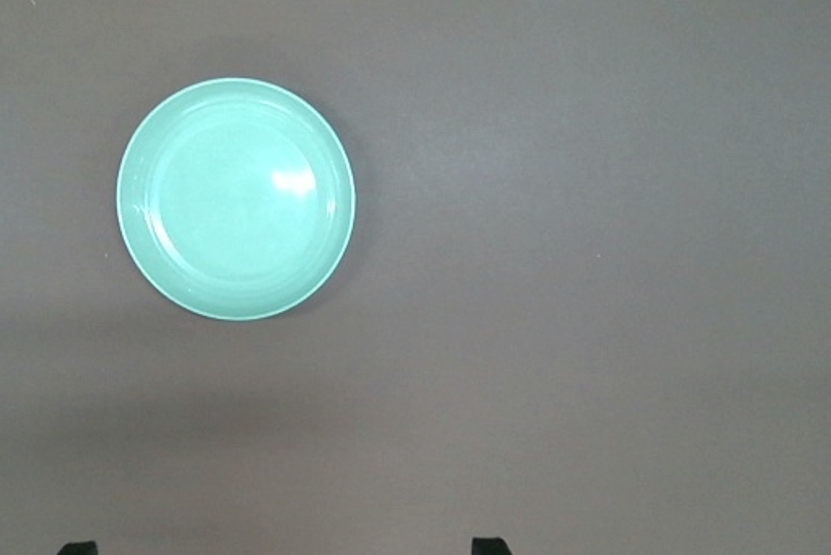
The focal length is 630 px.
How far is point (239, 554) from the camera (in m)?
0.59
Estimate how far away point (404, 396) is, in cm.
56.8
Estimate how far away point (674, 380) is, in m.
0.56
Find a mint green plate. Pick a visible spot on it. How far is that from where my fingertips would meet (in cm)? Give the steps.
Where the fingertips would meet: at (286, 551), depth ≈ 16.4 cm
Mint green plate: at (236, 199), depth ≈ 54.1 cm
Ahead = object depth - fingertip depth = 54.1 - 16.4 = 37.7 cm
Right of the fingertips ≈ -6.7 cm
Down from the fingertips ≈ -16.5 cm
Distance = √(ahead² + right² + down²) = √(37.7² + (-6.7)² + (-16.5)²) = 41.7 cm
